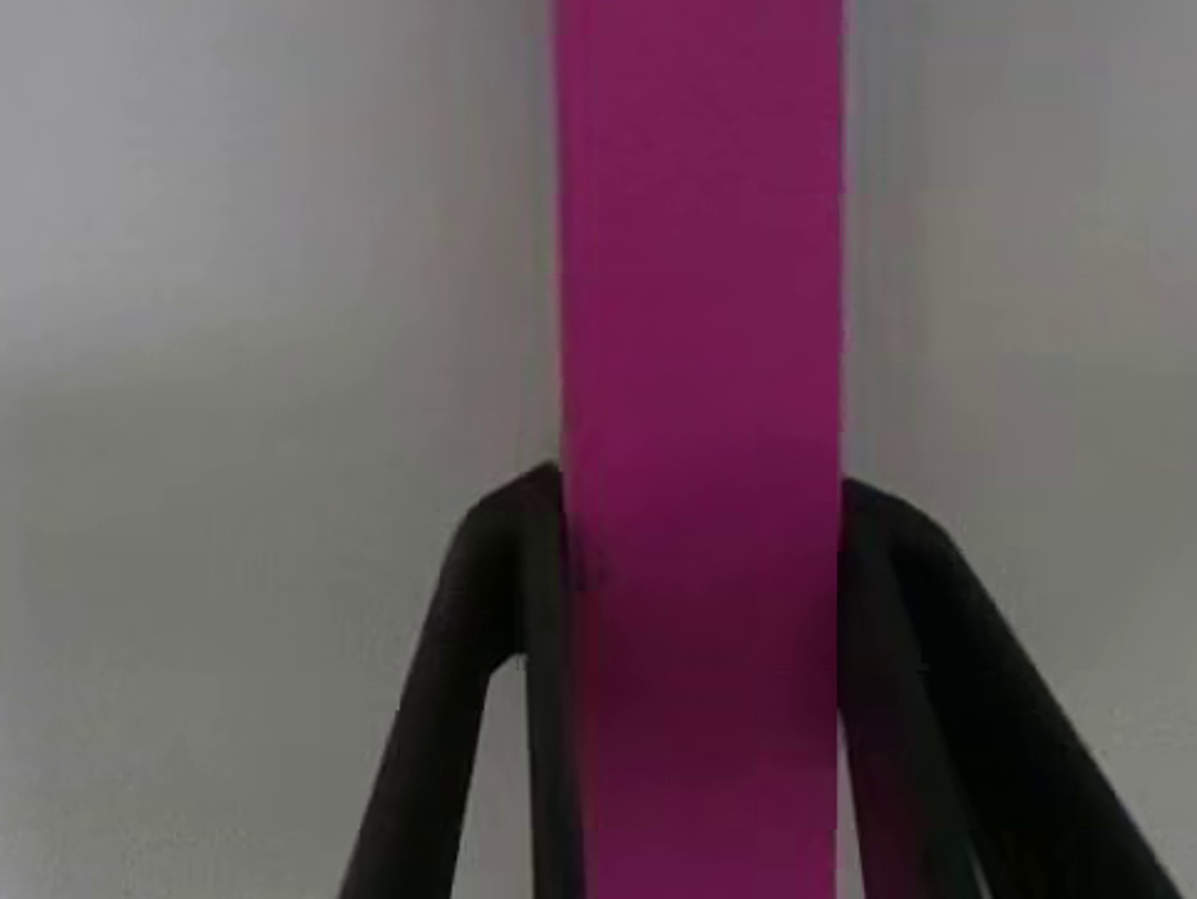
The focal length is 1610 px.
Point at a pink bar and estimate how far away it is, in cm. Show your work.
Position in the image: (699, 465)
Opposite edges: (567, 514), (838, 514)
Apparent size = 838 - 567 = 271 px
Actual size ~ 1.9 cm
Distance = focal length * actual size / apparent size = 1610 * 1.9 / 271 = 11.3 cm
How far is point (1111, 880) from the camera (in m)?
0.088
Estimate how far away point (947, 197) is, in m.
0.124
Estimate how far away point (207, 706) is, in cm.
12.8
